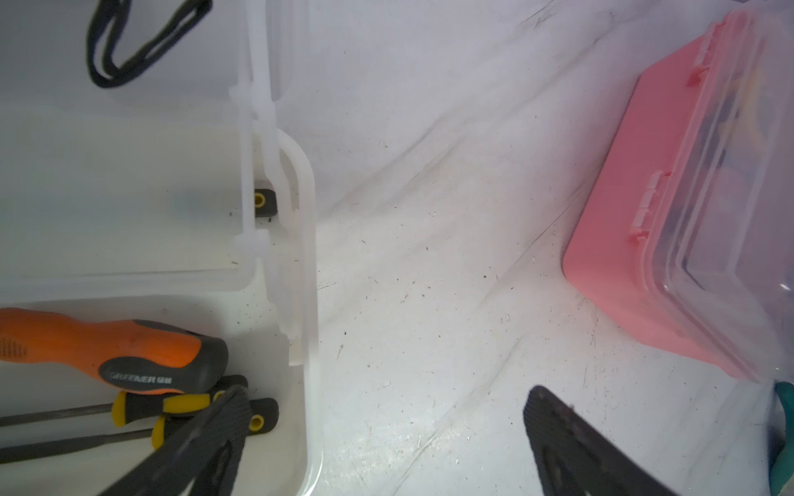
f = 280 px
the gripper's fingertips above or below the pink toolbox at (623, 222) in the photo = below
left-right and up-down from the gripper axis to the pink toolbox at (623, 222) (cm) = right 18.1, up 0.4
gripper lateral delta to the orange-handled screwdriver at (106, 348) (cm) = left 13.2
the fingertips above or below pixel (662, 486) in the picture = above
